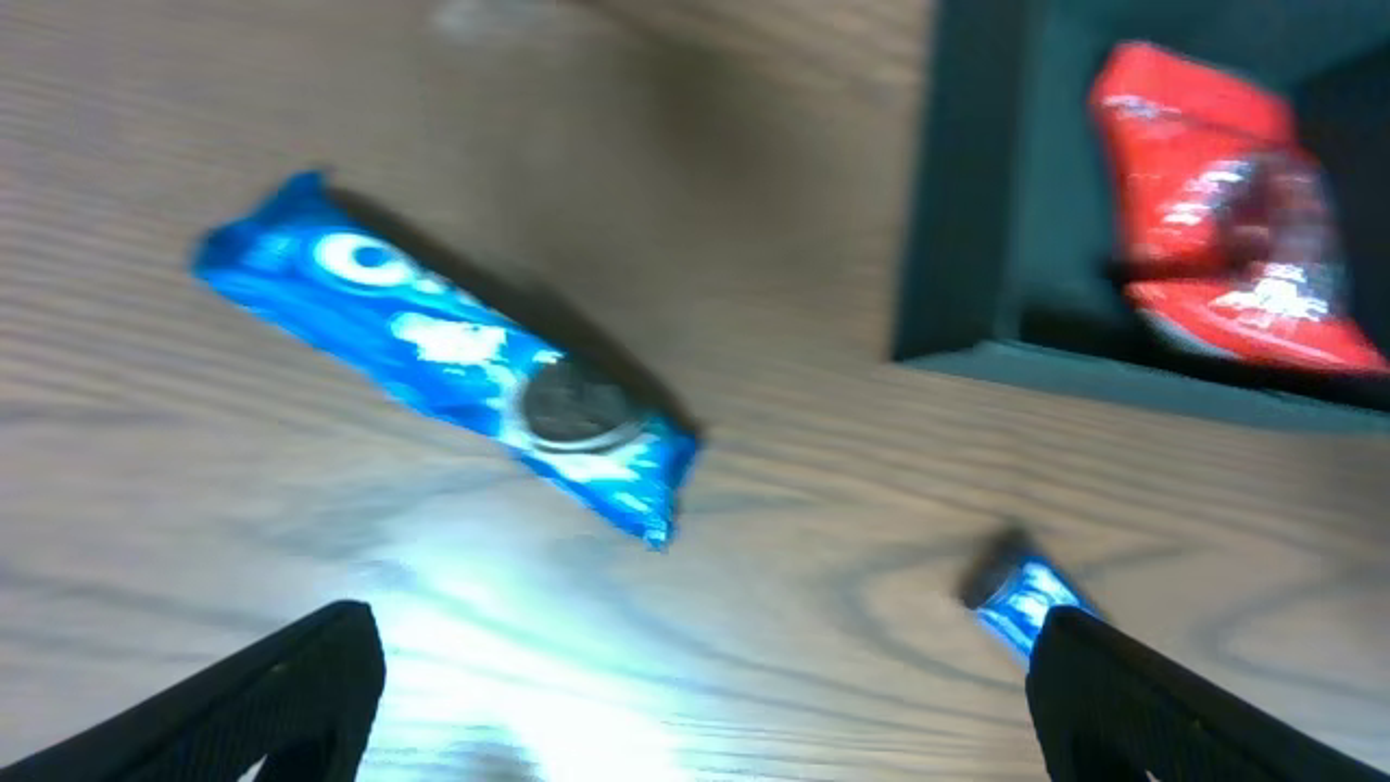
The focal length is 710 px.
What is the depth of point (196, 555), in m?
0.26
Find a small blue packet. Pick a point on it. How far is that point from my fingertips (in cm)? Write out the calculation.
Where the fingertips would meet: at (693, 641), depth ≈ 9.5 cm
Small blue packet: at (292, 261), depth ≈ 22.9 cm
Ahead = object depth − fingertip depth = 22.9 − 9.5 = 13.4 cm
Right of the fingertips ≈ -13.2 cm
Down from the fingertips ≈ -7.6 cm
Straight-line distance = √(ahead² + right² + down²) = √(13.4² + (-13.2)² + (-7.6)²) = 20.3 cm
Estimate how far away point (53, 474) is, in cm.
24.8
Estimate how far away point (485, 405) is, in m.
0.24
